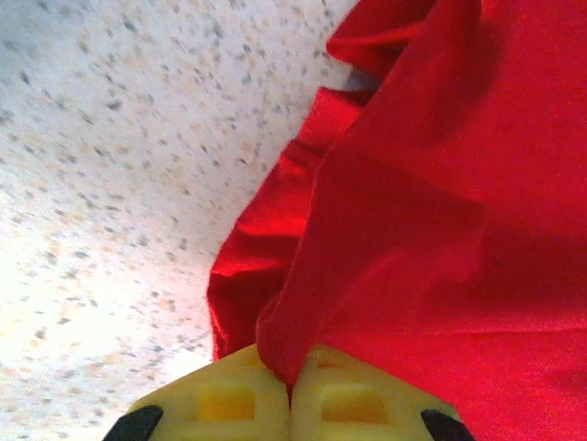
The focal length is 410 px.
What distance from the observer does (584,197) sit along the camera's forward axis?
135mm

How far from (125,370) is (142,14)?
0.121 metres

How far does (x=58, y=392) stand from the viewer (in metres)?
0.143

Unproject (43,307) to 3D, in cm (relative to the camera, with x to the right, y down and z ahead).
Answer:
(-8.6, 3.0, 13.8)

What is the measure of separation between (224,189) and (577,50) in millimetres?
122

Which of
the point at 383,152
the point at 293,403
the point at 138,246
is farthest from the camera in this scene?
the point at 138,246

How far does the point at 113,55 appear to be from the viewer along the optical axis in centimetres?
12.9

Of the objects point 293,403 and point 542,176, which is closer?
point 293,403

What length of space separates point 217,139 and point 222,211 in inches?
0.97

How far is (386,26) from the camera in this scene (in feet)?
0.424

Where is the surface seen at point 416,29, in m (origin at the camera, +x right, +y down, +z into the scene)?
(0.038, -0.059, 0.127)

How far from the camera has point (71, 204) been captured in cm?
13.4

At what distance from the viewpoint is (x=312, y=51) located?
137 millimetres

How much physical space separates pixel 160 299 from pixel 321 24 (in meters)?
0.109

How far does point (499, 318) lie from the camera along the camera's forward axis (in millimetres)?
130

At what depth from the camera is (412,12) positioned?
0.129 m

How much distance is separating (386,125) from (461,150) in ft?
0.086

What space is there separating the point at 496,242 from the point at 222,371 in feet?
0.325

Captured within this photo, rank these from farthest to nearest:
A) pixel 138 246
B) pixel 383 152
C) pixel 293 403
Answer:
1. pixel 138 246
2. pixel 383 152
3. pixel 293 403

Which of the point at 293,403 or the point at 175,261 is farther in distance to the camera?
the point at 175,261

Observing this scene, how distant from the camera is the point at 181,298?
0.143 meters

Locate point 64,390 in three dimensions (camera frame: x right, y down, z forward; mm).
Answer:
(-81, 60, 143)
